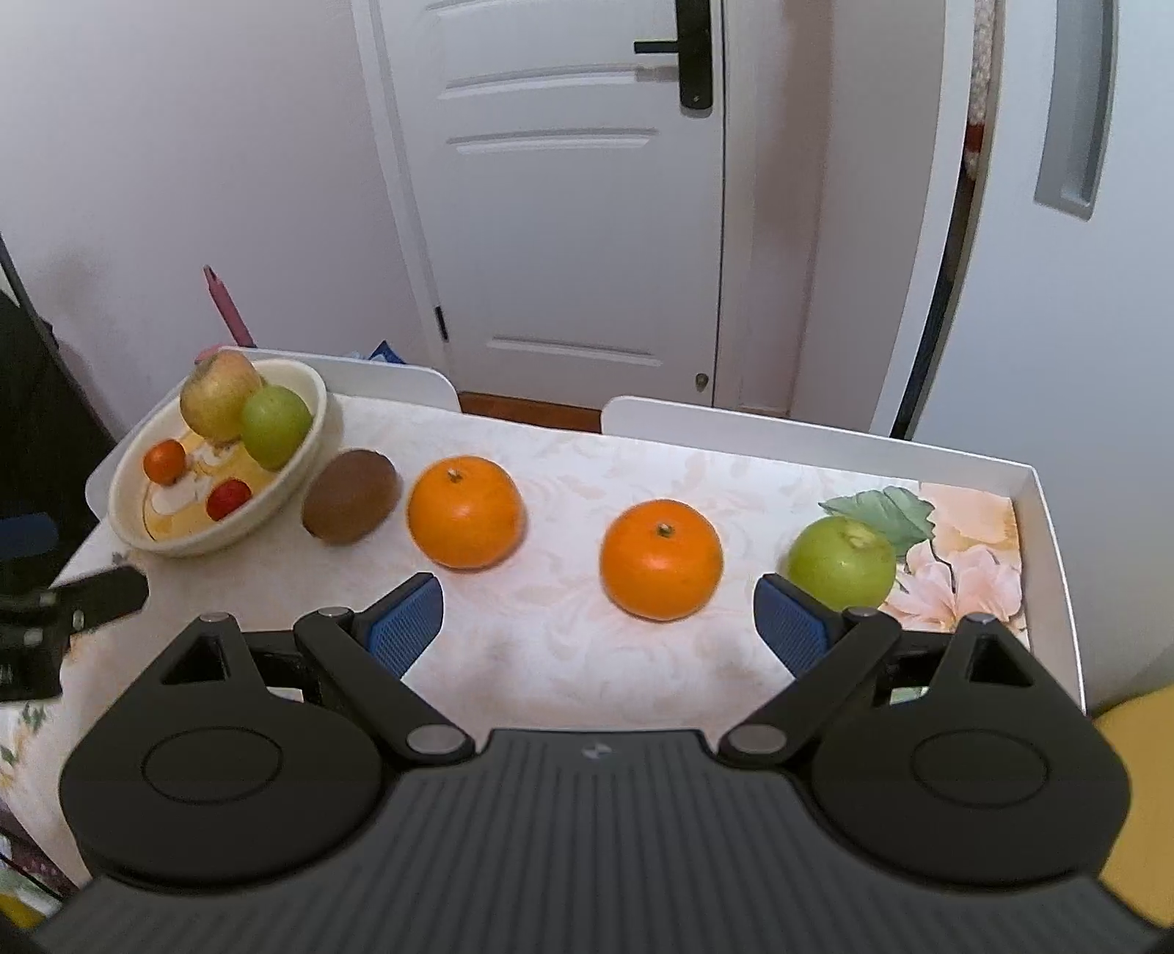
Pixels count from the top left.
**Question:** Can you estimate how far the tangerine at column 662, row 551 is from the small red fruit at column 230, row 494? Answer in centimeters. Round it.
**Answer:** About 27 centimeters.

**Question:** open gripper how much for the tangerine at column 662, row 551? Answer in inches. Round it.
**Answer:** About 2 inches.

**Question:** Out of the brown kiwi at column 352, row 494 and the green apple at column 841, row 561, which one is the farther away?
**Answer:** The brown kiwi.

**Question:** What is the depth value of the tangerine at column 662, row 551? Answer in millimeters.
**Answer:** About 240 millimeters.

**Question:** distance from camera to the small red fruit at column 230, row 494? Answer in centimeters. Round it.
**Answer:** About 30 centimeters.

